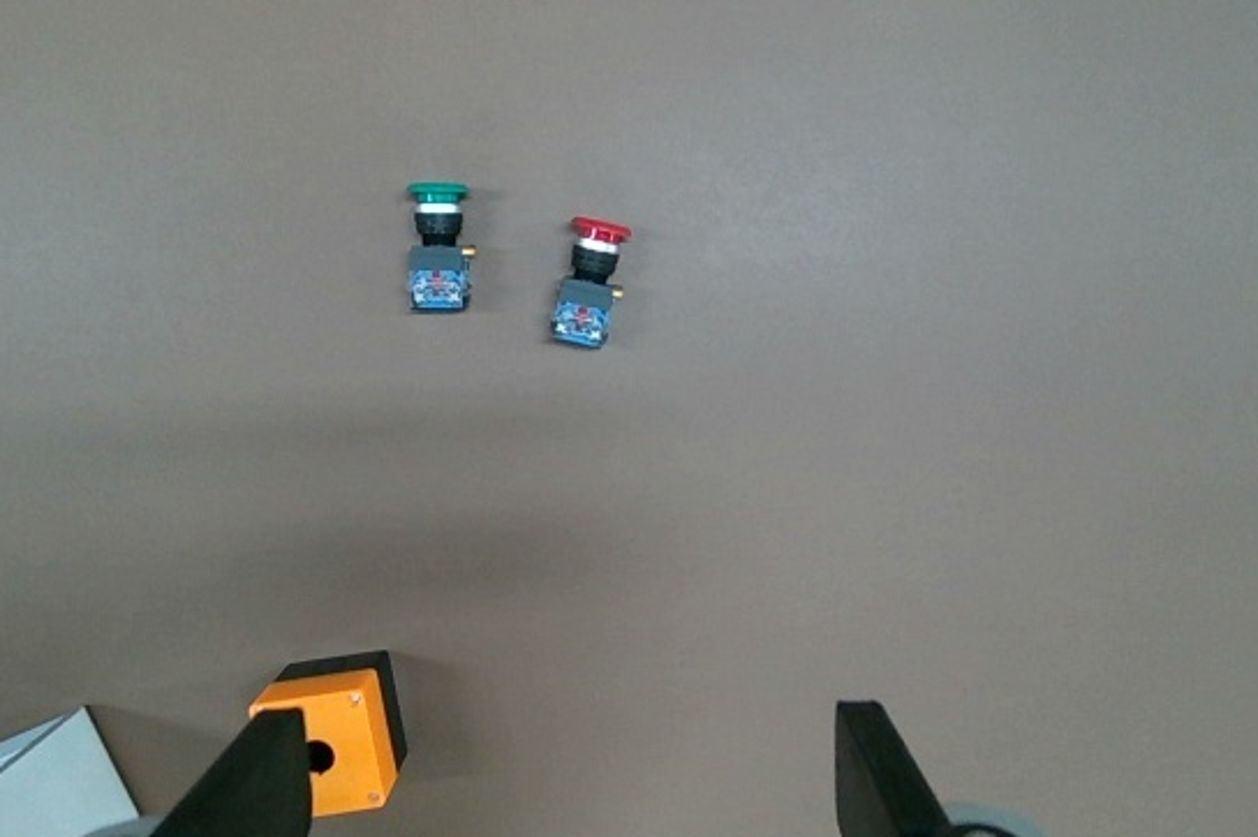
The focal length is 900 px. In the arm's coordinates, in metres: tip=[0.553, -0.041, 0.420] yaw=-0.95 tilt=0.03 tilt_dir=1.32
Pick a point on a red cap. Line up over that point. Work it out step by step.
Red cap: at (597, 230)
Where the gripper would land: (620, 421)
Gap right in the image ~ -0.013 m
Gap up in the image ~ 0.123 m
Image right, in the arm's axes = (cos(yaw), sin(yaw)) = (cos(-0.95), sin(-0.95)) = (0.582, -0.813)
Image up, in the arm's axes = (-sin(yaw), cos(yaw)) = (0.813, 0.582)
Move = gap right * image right + gap up * image up = -0.013 * (0.582, -0.813) + 0.123 * (0.813, 0.582) = (0.092, 0.082) m
New position = tip + move = (0.553, -0.041) + (0.092, 0.082) = (0.645, 0.041) m
Distance to move = sqrt(0.092**2 + 0.082**2) = 0.123 m
Lined up before the move (within 0.02 m)? 0.123 >= 0.02, so no
